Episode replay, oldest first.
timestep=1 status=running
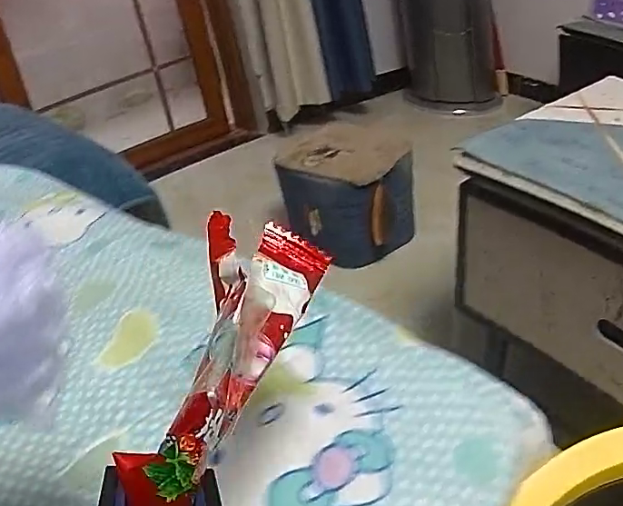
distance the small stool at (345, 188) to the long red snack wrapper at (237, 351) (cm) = 110
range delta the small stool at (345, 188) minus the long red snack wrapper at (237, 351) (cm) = 108
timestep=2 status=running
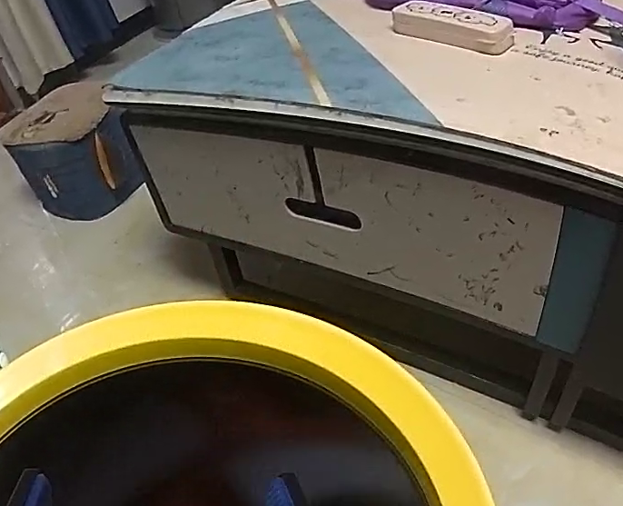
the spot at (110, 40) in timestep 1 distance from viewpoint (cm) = 183
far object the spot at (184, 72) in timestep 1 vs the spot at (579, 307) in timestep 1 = spot at (184, 72) in timestep 1
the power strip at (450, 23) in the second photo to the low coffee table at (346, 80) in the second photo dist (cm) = 17
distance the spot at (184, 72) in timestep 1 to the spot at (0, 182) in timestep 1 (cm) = 170
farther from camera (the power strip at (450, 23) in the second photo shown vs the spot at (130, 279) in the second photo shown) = spot at (130, 279) in the second photo shown
